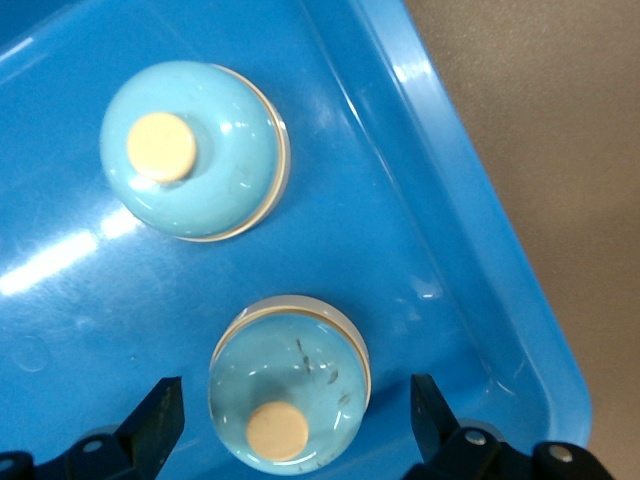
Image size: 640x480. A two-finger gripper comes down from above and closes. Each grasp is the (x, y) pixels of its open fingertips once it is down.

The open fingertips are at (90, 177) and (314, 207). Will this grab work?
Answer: Yes

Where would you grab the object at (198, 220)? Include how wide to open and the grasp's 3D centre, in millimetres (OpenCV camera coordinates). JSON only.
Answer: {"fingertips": [[187, 261], [225, 39]], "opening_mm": 79, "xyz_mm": [-41, -31, 137]}

